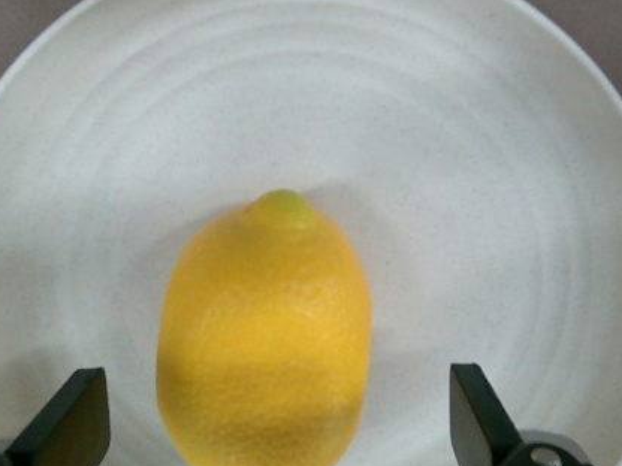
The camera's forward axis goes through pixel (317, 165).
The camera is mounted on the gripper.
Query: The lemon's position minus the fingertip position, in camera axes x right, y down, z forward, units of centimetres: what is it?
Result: (-0.3, -1.2, -1.5)
